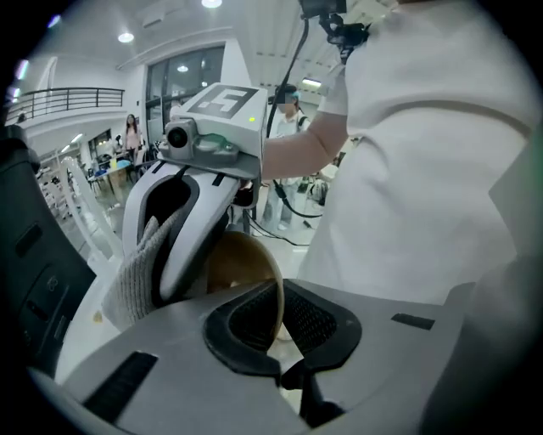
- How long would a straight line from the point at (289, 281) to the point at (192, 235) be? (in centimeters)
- That's roughly 7.7 centimeters.
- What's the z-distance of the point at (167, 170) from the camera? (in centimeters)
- The camera is 10.3 centimeters from the point at (167, 170).
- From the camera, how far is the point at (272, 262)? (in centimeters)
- The camera is 9.6 centimeters from the point at (272, 262).
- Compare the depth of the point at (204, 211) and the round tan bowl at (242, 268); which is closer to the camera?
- That's the point at (204, 211).
